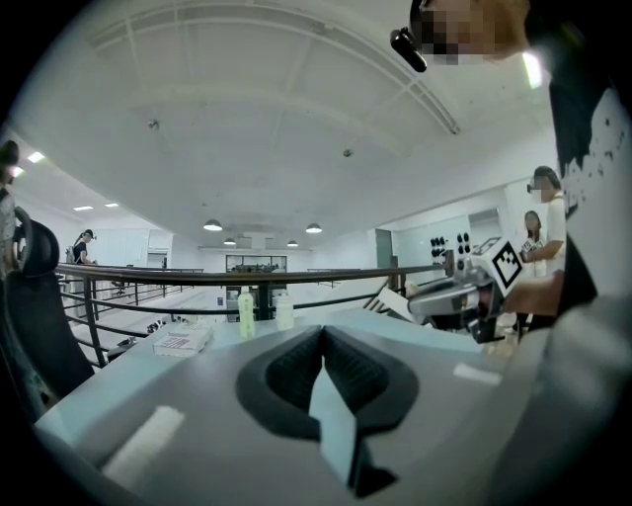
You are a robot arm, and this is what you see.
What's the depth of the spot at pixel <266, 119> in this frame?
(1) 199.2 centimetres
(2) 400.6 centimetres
(1) 199.2 centimetres
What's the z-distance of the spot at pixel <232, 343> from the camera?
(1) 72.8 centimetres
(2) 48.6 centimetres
(2) 48.6 centimetres
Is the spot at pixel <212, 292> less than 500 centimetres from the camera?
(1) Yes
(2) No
(2) No
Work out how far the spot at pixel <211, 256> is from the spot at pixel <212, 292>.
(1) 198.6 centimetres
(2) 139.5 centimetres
(1) 198.6 centimetres
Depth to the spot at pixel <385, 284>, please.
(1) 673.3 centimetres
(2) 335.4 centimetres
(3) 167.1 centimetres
(2) 335.4 centimetres
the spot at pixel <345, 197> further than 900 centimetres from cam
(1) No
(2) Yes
(1) No
